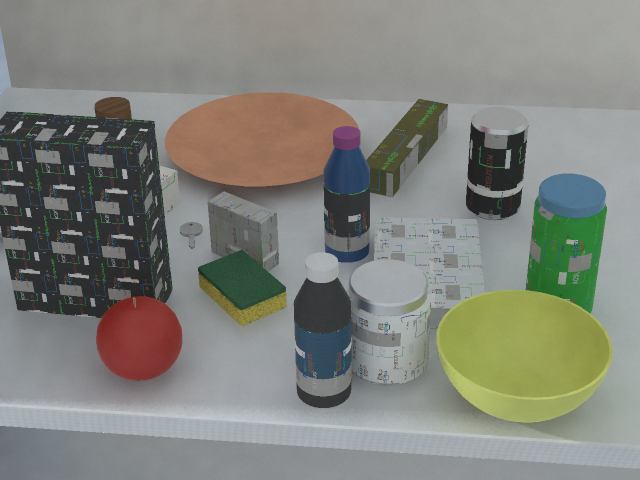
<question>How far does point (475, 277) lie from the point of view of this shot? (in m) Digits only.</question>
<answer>1.22</answer>
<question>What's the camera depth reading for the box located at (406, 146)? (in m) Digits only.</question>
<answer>1.44</answer>
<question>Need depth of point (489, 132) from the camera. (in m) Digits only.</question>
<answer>1.30</answer>
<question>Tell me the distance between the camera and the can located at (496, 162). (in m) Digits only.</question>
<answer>1.31</answer>
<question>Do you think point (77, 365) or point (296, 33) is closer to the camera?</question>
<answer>point (77, 365)</answer>
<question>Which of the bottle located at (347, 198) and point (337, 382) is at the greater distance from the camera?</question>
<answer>bottle located at (347, 198)</answer>
